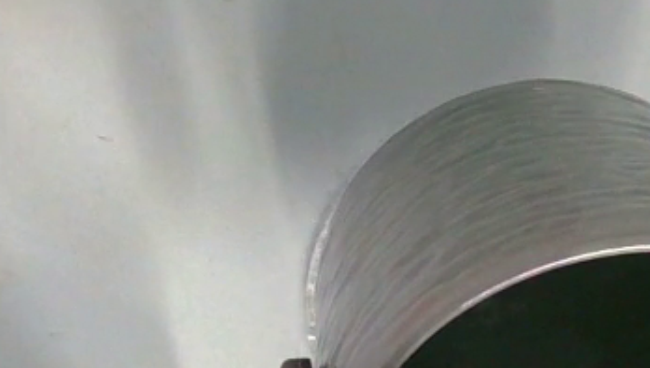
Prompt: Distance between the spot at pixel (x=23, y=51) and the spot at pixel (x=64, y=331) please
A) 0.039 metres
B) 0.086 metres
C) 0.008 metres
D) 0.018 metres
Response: B) 0.086 metres

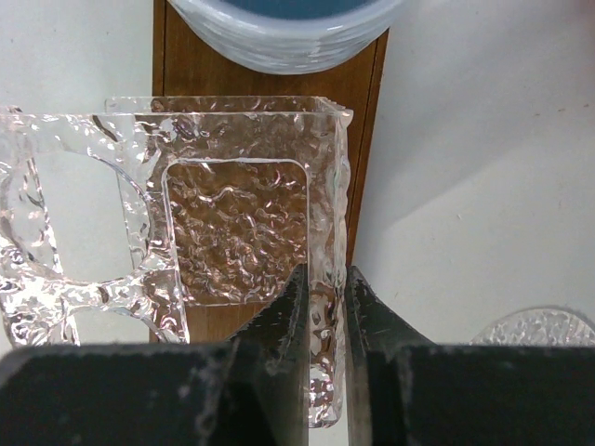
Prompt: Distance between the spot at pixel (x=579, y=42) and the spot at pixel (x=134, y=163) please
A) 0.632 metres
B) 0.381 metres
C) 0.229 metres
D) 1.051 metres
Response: C) 0.229 metres

